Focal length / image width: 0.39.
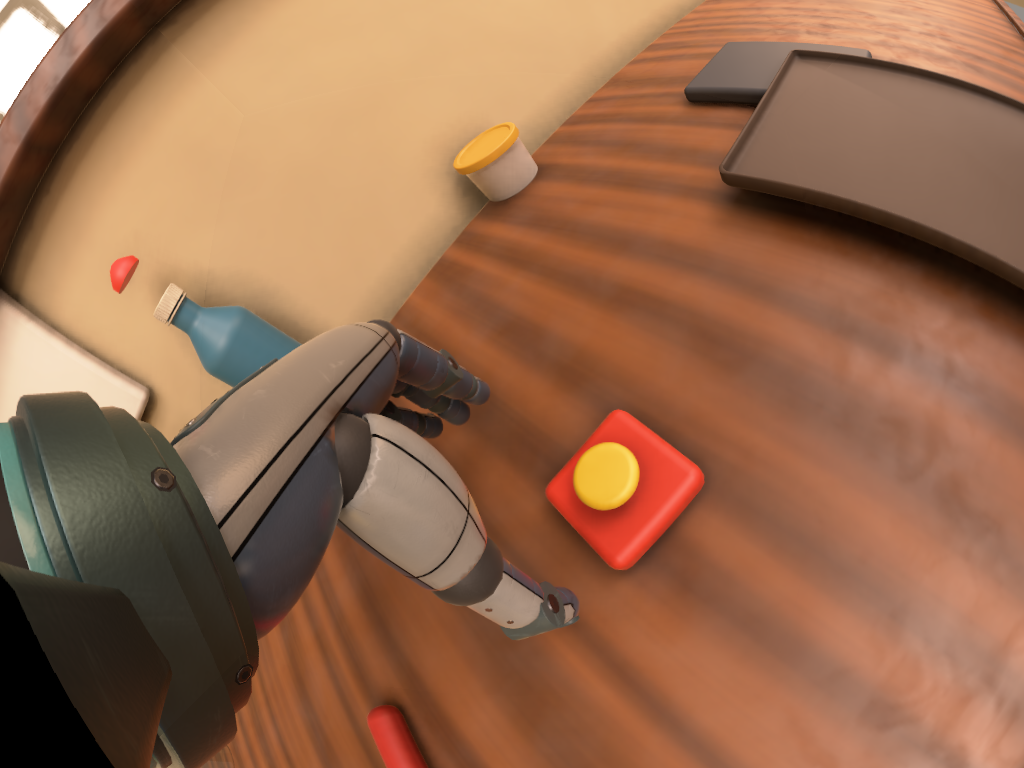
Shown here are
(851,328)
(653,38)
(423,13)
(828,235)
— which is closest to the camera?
(851,328)

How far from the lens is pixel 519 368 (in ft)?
0.824

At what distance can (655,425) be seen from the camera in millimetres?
183

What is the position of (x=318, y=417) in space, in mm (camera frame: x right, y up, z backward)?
(-38, -7, -72)

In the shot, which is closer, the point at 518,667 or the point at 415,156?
the point at 518,667

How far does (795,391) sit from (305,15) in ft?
1.572

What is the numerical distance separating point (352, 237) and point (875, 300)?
422 mm

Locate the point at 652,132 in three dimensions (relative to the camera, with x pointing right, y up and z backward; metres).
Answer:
(0.127, 0.227, -0.293)

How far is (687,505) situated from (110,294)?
46.8 cm

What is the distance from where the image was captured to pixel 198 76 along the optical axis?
0.193 metres

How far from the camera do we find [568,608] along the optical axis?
0.406 ft

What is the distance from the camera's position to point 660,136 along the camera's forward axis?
0.932 ft

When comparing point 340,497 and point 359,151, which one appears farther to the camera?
point 359,151

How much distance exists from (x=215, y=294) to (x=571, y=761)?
0.437 metres

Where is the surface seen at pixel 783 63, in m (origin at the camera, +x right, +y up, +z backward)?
(0.229, 0.271, -0.200)

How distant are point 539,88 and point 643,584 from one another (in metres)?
0.516

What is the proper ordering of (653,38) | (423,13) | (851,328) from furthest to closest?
(653,38), (423,13), (851,328)

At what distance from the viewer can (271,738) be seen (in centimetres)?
21.4

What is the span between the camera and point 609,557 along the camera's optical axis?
14.9 cm

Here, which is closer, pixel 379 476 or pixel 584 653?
pixel 379 476

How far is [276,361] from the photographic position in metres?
0.090

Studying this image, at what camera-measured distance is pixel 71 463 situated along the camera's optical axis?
0.079ft

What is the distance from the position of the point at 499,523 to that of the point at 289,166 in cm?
35.2
